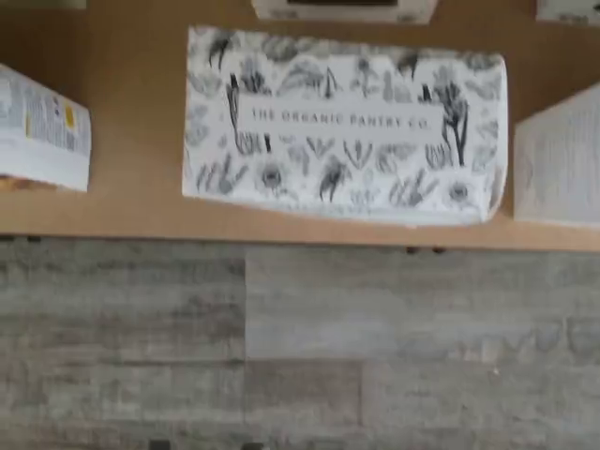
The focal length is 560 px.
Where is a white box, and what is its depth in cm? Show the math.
Pixel: (557, 141)
Opposite edges: (557, 105), (557, 222)
Span in the image = 222 − 105 = 117 px
Actual span ≈ 6.5 cm
Depth = focal length × actual span ÷ span in the image = 560 × 6.5 ÷ 117 = 31.1 cm
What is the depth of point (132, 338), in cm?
47.9
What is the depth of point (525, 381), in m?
0.46
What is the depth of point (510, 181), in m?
0.39
